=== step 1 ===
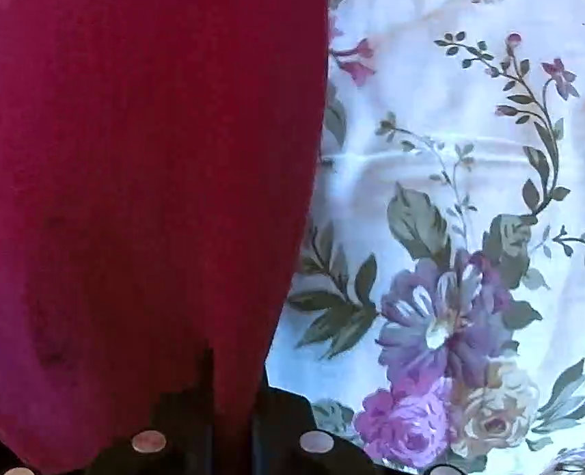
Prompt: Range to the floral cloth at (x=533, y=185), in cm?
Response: 11.7

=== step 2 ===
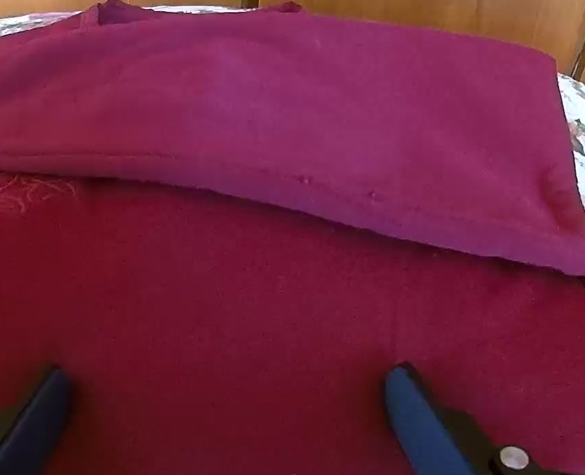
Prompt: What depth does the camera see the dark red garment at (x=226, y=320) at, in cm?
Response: 11.4

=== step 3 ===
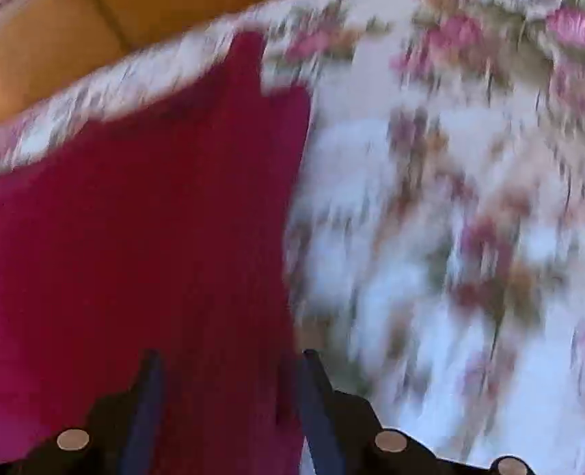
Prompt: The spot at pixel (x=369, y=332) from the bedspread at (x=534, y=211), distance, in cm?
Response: 9.8

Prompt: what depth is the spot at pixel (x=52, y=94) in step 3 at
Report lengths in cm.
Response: 51.9

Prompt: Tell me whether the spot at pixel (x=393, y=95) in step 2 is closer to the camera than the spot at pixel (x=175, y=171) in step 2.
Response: No.

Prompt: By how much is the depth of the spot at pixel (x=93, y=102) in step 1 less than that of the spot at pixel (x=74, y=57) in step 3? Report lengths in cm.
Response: 31.0

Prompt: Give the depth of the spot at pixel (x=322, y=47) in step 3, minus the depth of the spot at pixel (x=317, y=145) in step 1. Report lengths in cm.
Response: 15.3

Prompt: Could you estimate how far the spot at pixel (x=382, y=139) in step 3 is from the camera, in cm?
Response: 22.8

